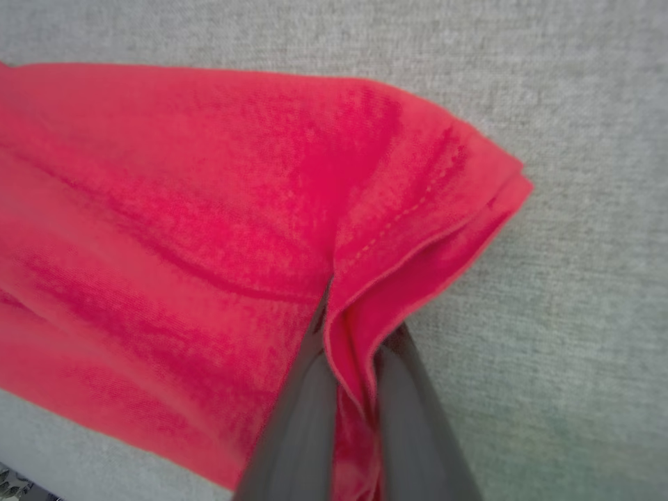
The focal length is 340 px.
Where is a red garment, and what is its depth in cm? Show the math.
Location: (143, 209)
Edges: (190, 470), (219, 70)
Apparent size = sqrt((219 - 190)**2 + (470 - 70)**2) = 401 px
Real size ~ 13.7 cm
Depth = focal length * real size / apparent size = 340 * 13.7 / 401 = 11.6 cm
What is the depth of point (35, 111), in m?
0.121
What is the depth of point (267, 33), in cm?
9.8
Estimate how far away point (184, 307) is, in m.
0.115
